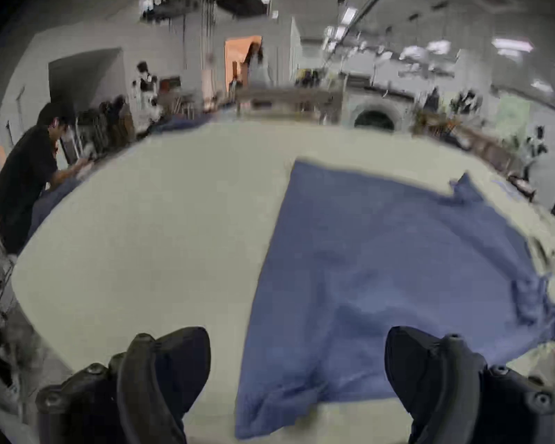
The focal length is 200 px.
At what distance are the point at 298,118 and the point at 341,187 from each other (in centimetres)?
154.1

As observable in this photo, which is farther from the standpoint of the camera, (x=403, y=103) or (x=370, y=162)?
(x=403, y=103)

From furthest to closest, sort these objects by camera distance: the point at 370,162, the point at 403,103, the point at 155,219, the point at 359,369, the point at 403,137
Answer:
1. the point at 403,103
2. the point at 403,137
3. the point at 370,162
4. the point at 155,219
5. the point at 359,369

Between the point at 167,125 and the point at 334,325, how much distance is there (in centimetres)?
103.3

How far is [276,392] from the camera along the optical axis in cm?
13.2

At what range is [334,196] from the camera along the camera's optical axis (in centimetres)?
36.6

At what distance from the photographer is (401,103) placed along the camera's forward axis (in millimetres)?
1161

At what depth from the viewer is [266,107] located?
6.178 ft

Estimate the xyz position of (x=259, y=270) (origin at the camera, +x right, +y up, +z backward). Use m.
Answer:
(-0.023, -0.061, -0.243)

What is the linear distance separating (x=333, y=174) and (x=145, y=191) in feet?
1.44

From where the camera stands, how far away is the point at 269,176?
42.6 cm

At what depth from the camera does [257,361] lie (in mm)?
159

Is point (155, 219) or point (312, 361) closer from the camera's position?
point (312, 361)

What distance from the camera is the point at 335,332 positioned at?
0.574 ft

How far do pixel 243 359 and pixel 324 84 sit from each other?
304.1 cm

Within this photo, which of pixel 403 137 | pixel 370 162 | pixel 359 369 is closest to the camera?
pixel 359 369

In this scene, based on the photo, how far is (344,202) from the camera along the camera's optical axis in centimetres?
35.0

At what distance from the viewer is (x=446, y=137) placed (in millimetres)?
2981

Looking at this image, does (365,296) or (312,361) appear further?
(365,296)

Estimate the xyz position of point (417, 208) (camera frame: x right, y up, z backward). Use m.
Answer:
(0.288, 0.034, -0.341)

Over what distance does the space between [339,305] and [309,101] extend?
1690 millimetres

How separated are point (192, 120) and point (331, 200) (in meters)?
0.87

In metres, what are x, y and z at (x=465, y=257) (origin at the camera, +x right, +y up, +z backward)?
(0.330, -0.057, -0.239)
